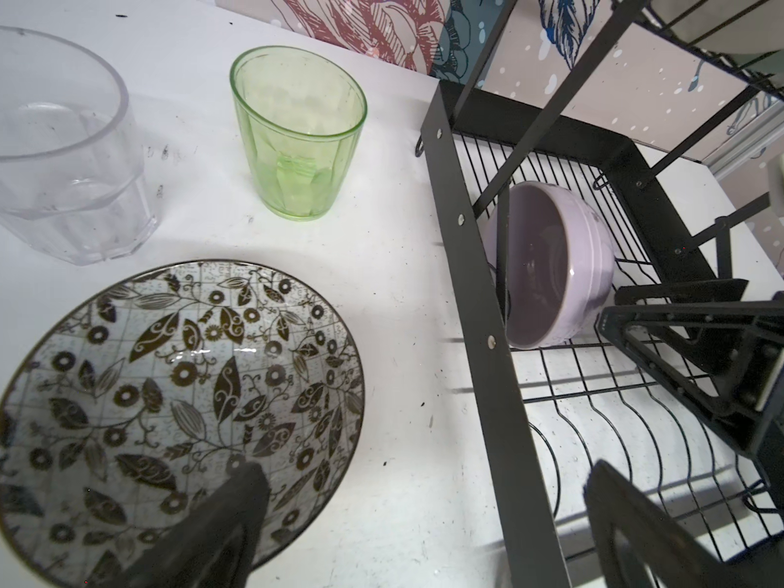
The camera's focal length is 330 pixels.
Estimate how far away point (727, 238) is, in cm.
32.4
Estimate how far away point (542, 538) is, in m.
0.17
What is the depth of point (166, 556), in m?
0.06
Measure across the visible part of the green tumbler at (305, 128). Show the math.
Physical size ≈ 8.1 cm
Edges: (243, 141), (365, 116)
Apparent size = √((365 - 243)² + (141 - 116)²) = 125 px
